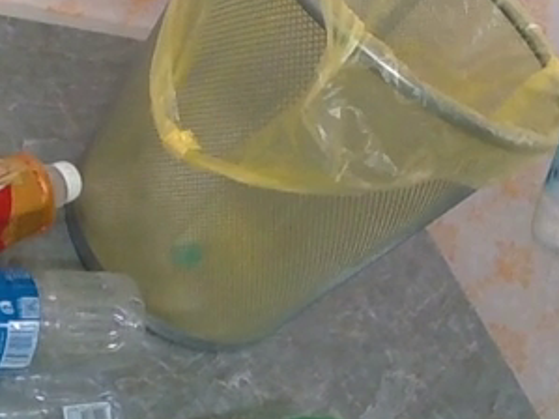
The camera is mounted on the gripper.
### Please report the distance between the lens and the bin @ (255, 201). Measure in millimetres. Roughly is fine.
430

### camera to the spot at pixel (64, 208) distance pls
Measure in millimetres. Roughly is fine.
550

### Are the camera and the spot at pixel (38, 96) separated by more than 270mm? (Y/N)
Y

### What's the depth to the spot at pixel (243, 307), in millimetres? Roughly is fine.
518

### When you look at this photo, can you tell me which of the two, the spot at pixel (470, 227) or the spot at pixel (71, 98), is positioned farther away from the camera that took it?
spot at pixel (470, 227)

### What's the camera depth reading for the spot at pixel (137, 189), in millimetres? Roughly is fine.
479

